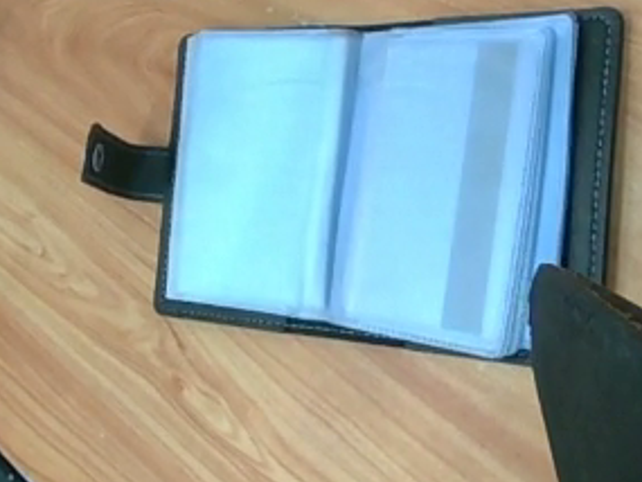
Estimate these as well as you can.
camera-to-point at column 609, row 179 distance: 0.28 m
the point at column 433, row 212 depth (from camera): 0.29 m
the point at column 264, row 176 camera distance: 0.33 m
camera-nearest of the point at column 553, row 16 and the point at column 230, row 356: the point at column 553, row 16
the point at column 75, row 176 camera range: 0.39 m
the point at column 208, row 97 camera distance: 0.34 m
